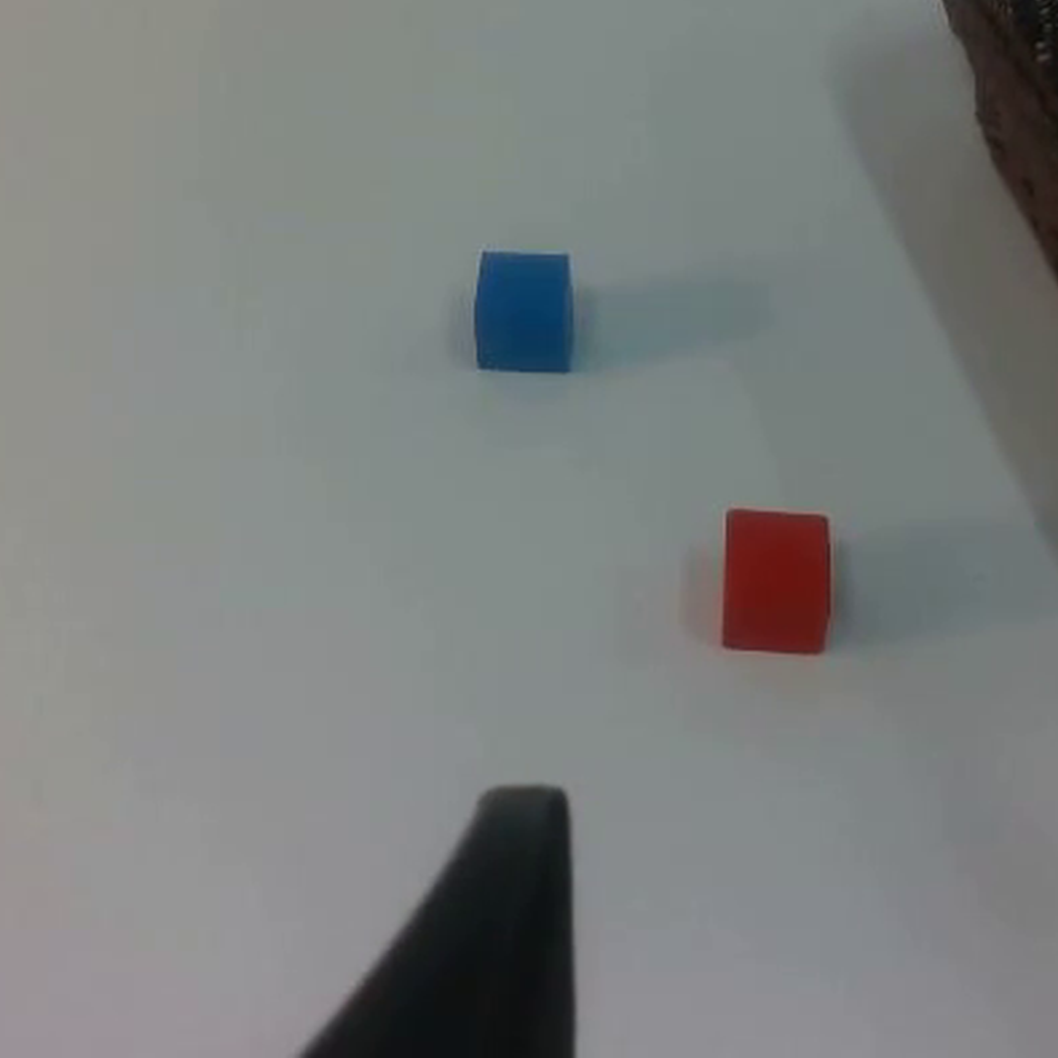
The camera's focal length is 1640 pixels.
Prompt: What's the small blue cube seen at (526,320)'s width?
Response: approx. 1.2 in

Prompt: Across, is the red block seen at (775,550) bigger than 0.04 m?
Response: no

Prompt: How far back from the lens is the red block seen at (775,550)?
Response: approx. 17.9 in

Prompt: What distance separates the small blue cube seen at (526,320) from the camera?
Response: approx. 20.5 in

